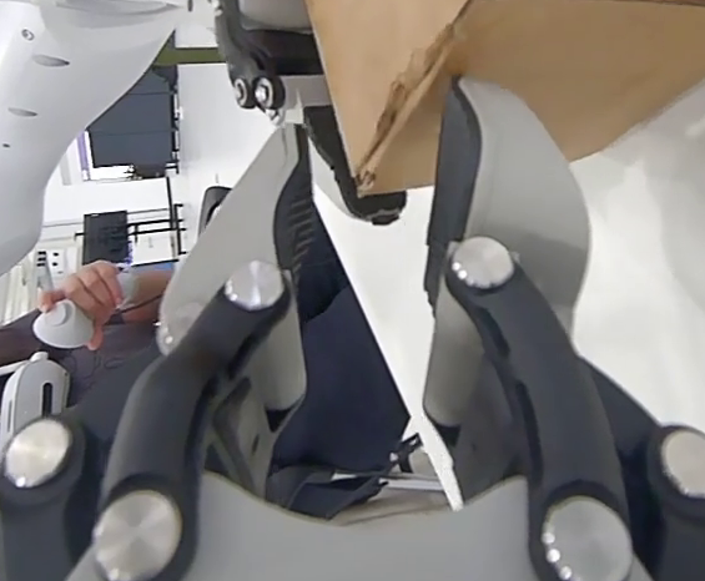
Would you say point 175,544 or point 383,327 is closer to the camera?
point 175,544

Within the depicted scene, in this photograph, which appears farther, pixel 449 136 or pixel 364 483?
pixel 364 483

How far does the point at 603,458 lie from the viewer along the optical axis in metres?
0.07

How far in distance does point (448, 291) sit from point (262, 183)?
0.133 feet

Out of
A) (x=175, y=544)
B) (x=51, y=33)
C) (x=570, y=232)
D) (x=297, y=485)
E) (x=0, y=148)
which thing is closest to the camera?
(x=175, y=544)

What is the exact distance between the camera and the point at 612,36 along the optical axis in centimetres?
10.1

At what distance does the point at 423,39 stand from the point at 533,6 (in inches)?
0.83

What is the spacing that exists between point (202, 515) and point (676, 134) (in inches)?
5.52

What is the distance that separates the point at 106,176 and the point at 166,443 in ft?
19.93

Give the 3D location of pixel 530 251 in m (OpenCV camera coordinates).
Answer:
(0.027, -0.006, 0.093)

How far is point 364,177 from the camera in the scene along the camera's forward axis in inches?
5.61

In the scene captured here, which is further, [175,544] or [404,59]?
[404,59]

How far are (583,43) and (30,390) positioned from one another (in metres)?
0.86

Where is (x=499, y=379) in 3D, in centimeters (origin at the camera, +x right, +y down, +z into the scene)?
(1.9, 1.1, 8.1)

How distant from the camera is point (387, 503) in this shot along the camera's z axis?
0.96m

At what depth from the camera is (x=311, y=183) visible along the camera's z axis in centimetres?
11.4

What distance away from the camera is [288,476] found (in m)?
0.82

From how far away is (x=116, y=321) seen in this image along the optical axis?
925 mm

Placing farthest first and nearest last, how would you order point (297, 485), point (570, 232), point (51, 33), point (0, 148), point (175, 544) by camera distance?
point (297, 485)
point (0, 148)
point (51, 33)
point (570, 232)
point (175, 544)

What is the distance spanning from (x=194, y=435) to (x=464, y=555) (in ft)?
0.10

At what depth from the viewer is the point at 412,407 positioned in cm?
38.7

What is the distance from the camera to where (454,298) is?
8.6 centimetres

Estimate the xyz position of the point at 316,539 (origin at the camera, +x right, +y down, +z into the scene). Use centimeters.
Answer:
(-0.4, 2.4, 6.8)
